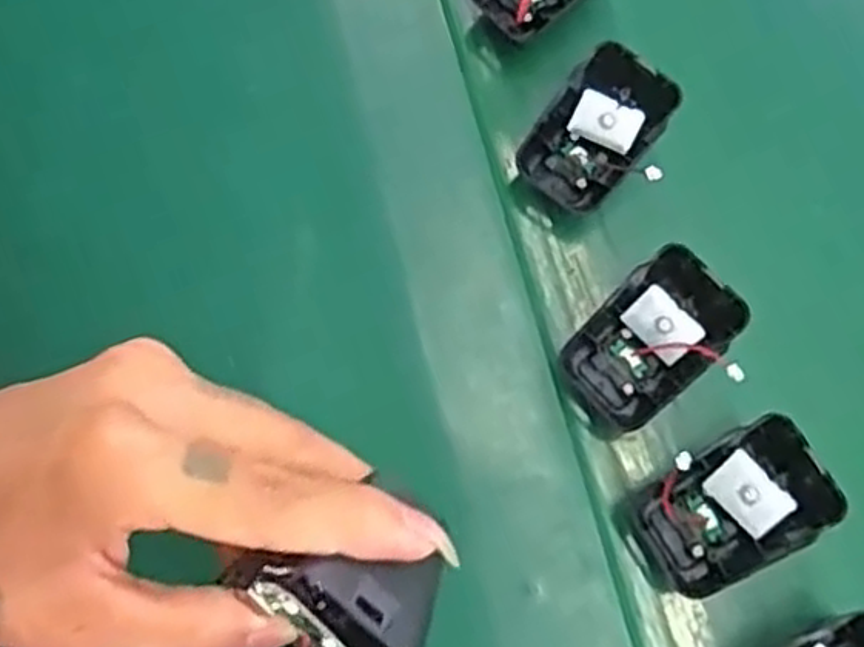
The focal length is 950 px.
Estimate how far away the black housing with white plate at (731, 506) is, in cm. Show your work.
Edge pixels: (636, 556), (818, 461)
Real size ≈ 7.6 cm
Size in pixels = sqrt((818 - 636)^2 + (556 - 461)^2) = 205 px
Depth = focal length * real size / size in pixels = 950 * 7.6 / 205 = 35.2 cm
